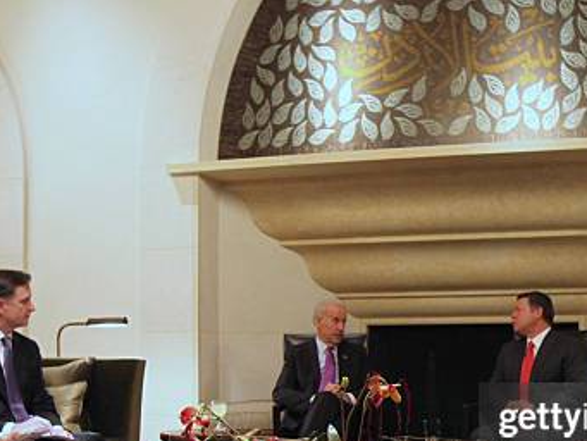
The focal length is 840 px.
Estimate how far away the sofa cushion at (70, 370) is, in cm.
374.6
